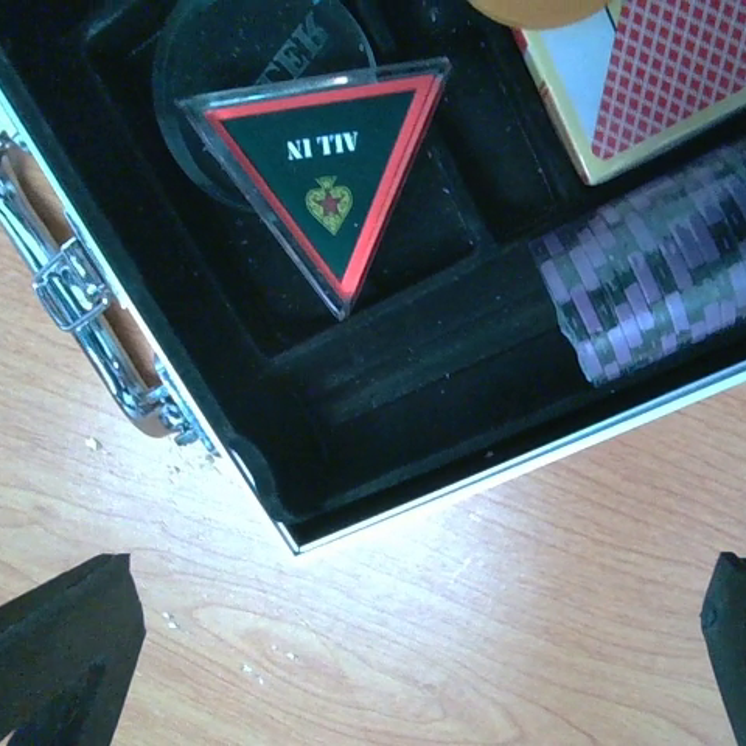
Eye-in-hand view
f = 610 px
Reaching the black-red triangle means the fingers travel 0.028 m to the left, 0.052 m up and 0.094 m forward.
Straight-line range from the fingertips to the red-patterned card pack: 0.125 m.
